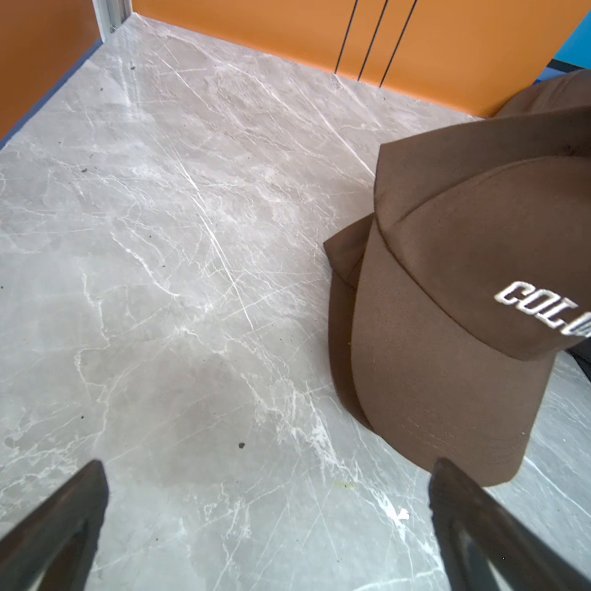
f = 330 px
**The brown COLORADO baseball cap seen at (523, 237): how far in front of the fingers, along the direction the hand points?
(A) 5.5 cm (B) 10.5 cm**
B

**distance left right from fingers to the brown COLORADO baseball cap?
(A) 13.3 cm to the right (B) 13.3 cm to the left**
A

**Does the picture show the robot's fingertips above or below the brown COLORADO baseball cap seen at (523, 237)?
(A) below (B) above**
A

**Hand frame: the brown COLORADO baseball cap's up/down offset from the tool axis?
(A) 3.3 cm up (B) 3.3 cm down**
A

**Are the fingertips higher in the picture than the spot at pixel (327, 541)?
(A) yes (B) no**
A

